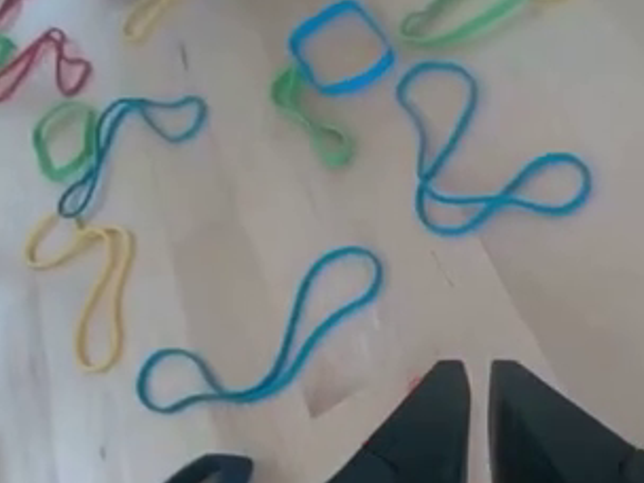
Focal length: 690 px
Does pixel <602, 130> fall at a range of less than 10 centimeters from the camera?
no
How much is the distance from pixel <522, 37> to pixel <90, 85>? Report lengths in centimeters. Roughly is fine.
~30 centimeters
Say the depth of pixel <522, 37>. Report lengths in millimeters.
About 296 millimeters from the camera.
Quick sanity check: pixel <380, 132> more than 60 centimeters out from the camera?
no
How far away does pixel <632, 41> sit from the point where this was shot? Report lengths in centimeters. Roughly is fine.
About 26 centimeters from the camera.
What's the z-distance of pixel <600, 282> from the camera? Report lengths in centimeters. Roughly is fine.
The camera is 23 centimeters from pixel <600, 282>.
